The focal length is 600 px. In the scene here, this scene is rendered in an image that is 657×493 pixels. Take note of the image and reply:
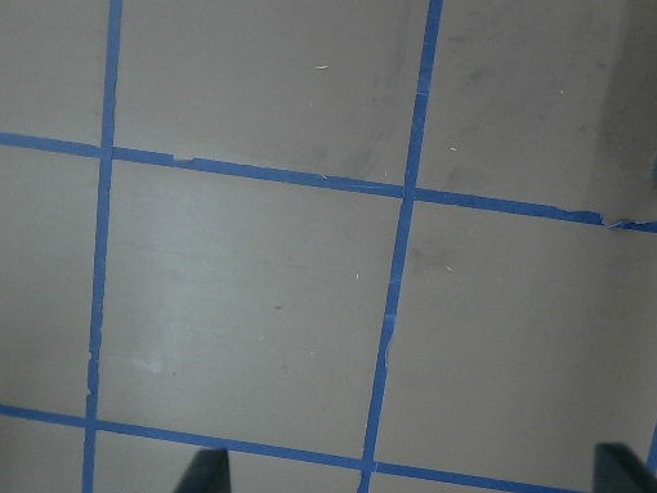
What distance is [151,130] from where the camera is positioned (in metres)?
0.483

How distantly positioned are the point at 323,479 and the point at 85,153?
0.339 metres

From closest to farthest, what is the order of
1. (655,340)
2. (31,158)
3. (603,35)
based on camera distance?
(603,35), (655,340), (31,158)

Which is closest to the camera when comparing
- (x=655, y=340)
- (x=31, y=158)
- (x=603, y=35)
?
(x=603, y=35)

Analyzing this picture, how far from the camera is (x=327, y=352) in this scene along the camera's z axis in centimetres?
50.0

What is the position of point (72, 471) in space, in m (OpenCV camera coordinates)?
(-0.228, 0.202, 0.548)

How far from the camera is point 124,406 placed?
0.530 m

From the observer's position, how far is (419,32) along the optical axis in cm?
44.6

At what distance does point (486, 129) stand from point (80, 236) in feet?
1.113

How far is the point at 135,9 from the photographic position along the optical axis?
46.7 centimetres

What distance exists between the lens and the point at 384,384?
1.640 feet

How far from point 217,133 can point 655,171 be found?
340 mm

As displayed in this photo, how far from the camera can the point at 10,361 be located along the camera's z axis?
1.754ft

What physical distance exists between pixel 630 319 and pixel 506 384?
112 mm

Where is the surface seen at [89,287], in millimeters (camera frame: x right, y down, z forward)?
(-200, 35, 513)

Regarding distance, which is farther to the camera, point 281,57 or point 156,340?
point 156,340

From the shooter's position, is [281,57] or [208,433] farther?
[208,433]

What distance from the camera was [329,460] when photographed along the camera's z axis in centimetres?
51.9

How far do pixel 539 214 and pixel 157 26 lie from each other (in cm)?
32.9

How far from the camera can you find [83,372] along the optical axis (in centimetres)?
52.9

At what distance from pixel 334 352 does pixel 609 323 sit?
22.5cm

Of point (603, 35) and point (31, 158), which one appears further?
point (31, 158)

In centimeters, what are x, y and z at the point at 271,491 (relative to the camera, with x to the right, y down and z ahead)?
(-5.0, 21.6, 53.1)
